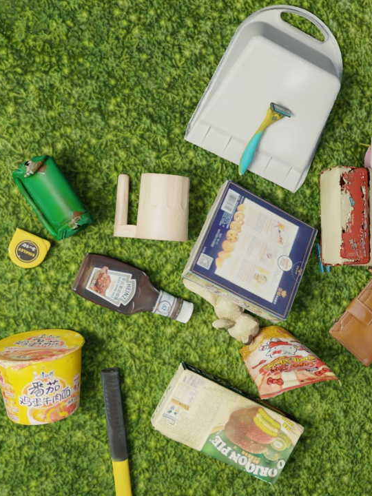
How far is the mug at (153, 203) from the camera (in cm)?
102.1
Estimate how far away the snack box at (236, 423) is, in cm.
107.8
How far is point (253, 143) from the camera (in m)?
1.027
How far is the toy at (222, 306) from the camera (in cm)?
106.7
